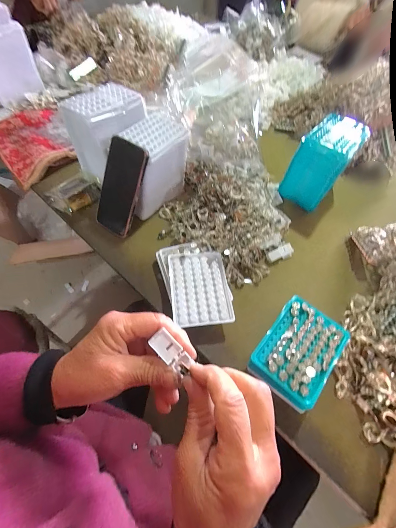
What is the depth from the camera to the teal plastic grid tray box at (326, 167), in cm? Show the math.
Opposite edges: (349, 117), (287, 200)
Real span parallel to the image plane: about 22.9 cm
Span in the image = sqrt((349 - 287)^2 + (200 - 117)^2) = 104 px
Focal length: about 250 px
Depth = focal length * real span / span in the image = 250 * 22.9 / 104 = 55.0 cm
